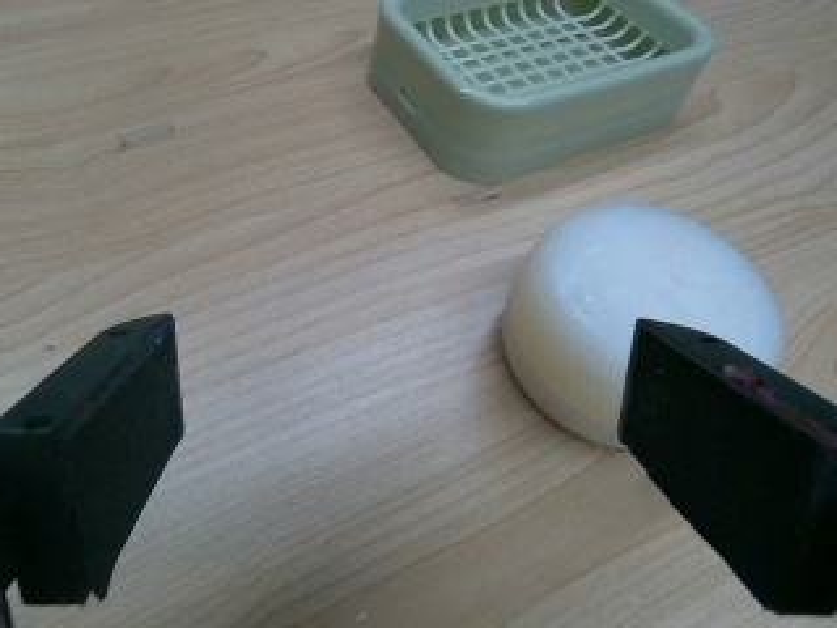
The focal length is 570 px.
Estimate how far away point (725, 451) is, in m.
0.07
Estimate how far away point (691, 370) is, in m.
0.07
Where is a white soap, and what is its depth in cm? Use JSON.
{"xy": [629, 265], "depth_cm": 14.5}
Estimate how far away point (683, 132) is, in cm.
23.9
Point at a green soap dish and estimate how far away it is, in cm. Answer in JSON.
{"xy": [589, 98], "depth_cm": 20.4}
